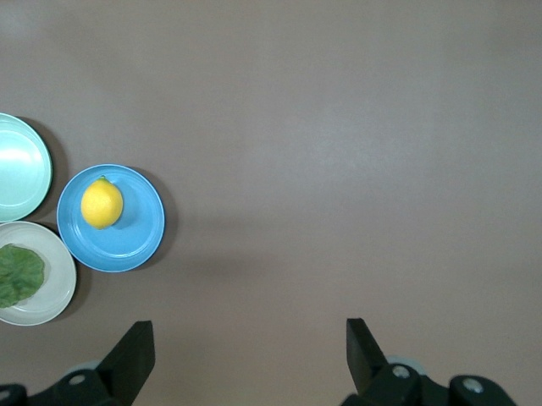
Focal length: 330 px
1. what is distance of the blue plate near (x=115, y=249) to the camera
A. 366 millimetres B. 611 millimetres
B.
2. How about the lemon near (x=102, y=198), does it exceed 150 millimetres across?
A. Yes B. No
B.
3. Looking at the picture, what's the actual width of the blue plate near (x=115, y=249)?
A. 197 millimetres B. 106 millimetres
A.
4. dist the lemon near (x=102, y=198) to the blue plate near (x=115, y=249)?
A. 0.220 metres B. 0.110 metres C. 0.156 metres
B.
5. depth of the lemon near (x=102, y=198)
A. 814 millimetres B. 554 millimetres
B.
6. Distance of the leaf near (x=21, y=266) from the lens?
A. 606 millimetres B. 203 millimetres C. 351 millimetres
A.
